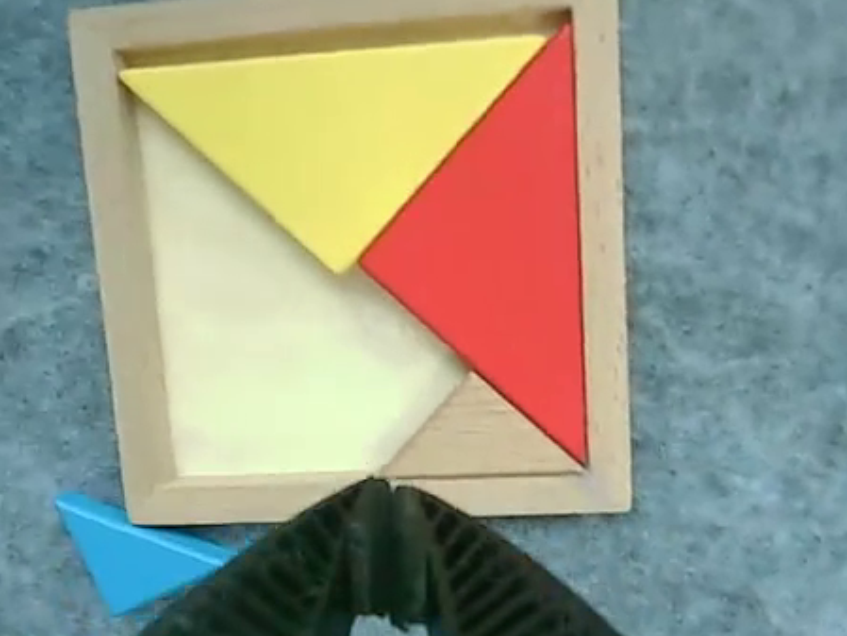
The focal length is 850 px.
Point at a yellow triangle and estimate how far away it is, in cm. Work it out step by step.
Pixel: (332, 127)
Edge pixels: (332, 52), (350, 268)
Size in the image = √((350 − 332)² + (268 − 52)²) = 217 px
Real size ≈ 4.5 cm
Depth = focal length × real size / size in the image = 850 × 4.5 / 217 = 17.6 cm
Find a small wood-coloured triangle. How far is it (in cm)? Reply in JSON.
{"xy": [474, 435], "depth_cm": 18.8}
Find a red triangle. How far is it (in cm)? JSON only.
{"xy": [502, 268], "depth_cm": 18.1}
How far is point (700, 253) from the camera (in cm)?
18.3
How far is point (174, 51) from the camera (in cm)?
18.5
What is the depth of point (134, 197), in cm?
19.4
